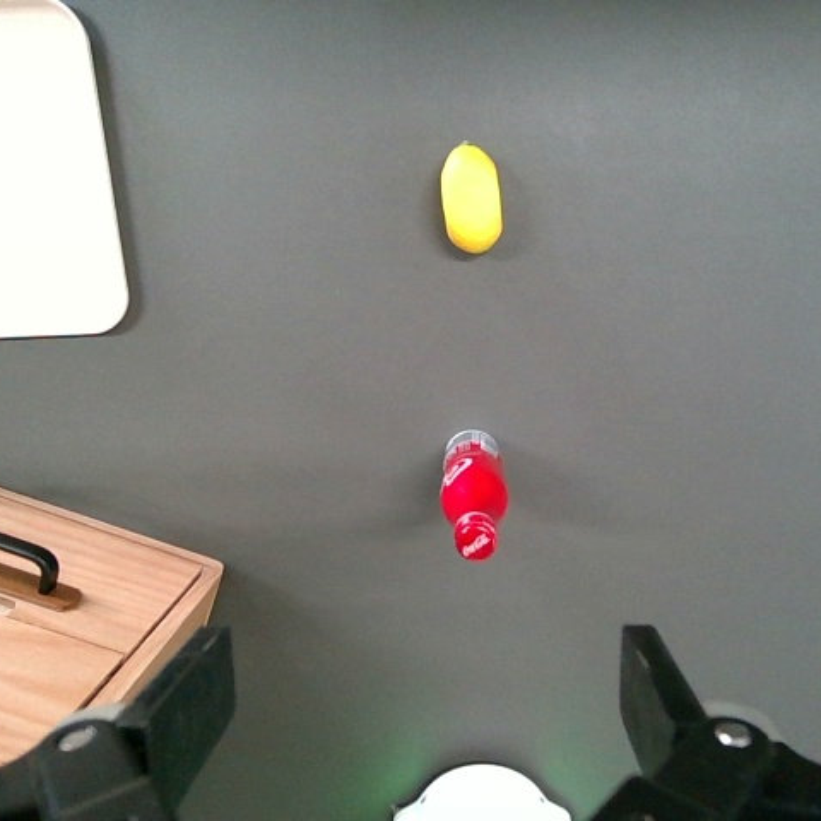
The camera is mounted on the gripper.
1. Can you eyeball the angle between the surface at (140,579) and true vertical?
2°
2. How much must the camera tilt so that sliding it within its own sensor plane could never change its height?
13°
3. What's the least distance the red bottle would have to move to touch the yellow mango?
16 cm
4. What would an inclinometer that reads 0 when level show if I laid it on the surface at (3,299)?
0°
